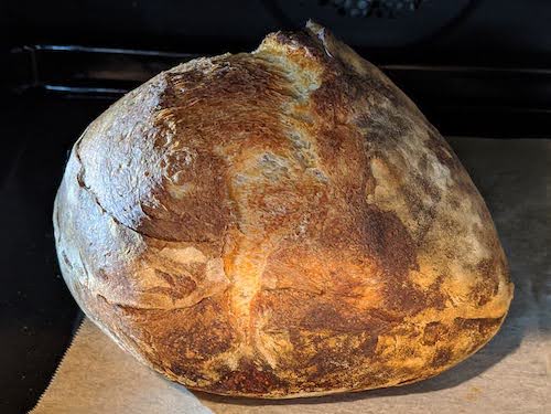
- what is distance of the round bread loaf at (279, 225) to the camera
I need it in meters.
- 0.691 m
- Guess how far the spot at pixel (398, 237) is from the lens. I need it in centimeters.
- 70.0 cm
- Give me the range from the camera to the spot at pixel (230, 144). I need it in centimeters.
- 69.7 cm
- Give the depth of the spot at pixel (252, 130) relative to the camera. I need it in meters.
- 0.700 m
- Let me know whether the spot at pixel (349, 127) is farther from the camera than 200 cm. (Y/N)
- N
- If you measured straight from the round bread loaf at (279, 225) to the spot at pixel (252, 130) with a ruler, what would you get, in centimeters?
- 5.3 cm
